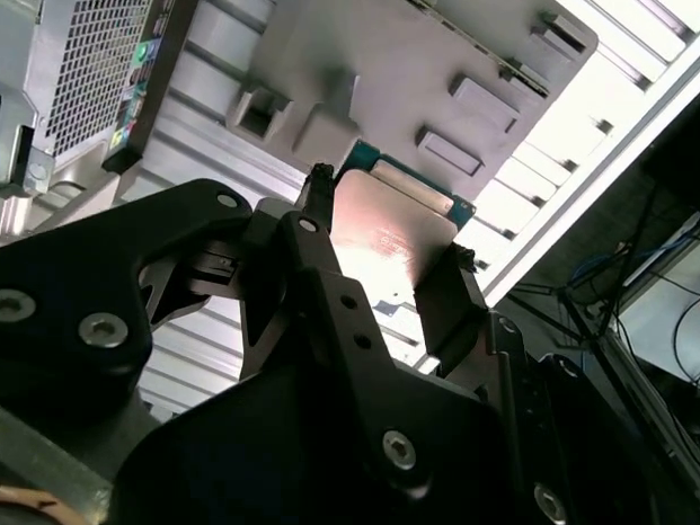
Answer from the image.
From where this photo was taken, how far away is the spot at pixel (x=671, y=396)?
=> It's 164.3 cm away.
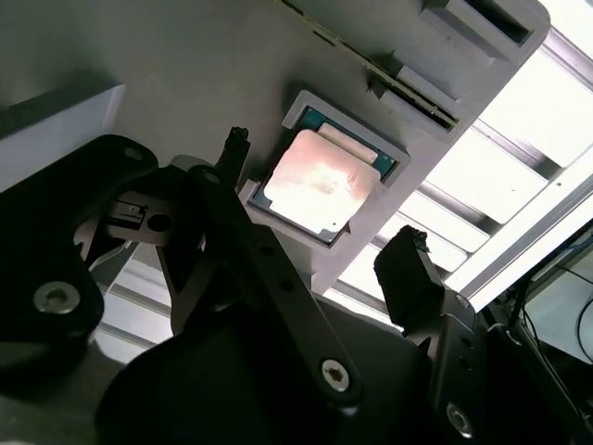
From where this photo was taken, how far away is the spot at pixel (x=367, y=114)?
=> It's 16.4 cm away.
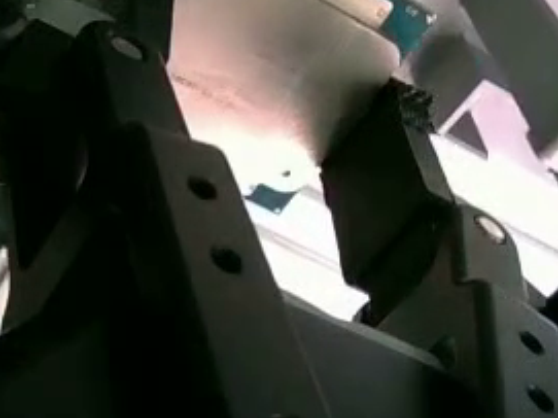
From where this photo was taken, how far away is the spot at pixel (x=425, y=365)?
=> It's 9.3 cm away.
